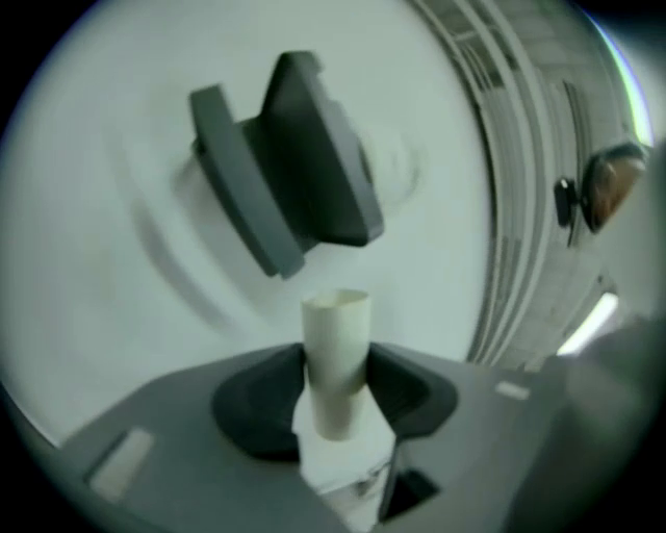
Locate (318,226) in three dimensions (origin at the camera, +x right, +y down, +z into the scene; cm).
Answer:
(-1.8, -4.6, 17.7)

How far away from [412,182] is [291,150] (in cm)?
11.7

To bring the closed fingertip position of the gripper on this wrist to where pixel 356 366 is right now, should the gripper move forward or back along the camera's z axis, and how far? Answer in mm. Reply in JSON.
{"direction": "back", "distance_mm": 24}

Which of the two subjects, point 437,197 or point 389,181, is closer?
point 389,181

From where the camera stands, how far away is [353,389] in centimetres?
8.6

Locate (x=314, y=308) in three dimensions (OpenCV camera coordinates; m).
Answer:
(-0.010, 0.022, 0.079)

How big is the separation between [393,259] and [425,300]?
18.9 centimetres

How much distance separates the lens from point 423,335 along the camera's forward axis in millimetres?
411

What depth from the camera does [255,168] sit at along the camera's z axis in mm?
75

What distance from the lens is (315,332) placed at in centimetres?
8.1

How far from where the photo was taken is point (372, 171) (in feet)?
0.33

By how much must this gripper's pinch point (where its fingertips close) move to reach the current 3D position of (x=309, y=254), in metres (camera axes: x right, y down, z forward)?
(-0.039, -0.068, 0.084)

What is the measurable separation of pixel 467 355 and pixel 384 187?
174.7 cm

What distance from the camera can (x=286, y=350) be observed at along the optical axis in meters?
0.08

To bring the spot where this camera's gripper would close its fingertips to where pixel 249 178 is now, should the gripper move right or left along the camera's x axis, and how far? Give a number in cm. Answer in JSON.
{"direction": "left", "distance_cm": 5.5}

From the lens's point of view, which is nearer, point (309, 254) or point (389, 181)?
point (389, 181)

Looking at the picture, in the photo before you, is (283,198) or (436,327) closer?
(283,198)

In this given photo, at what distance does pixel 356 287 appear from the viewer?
24.3 centimetres

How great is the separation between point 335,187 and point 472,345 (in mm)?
1743

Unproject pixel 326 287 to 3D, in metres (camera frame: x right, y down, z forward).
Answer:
(-0.011, 0.030, 0.214)

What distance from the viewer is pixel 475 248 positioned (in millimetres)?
592

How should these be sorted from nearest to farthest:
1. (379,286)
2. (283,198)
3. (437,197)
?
(283,198) → (379,286) → (437,197)

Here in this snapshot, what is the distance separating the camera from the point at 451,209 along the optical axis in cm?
38.7

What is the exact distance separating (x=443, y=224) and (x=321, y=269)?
373mm

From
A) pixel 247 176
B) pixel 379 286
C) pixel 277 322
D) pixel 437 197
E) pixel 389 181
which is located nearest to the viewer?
pixel 247 176

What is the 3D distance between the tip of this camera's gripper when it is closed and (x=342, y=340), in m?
0.03

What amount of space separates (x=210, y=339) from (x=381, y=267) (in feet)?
0.87
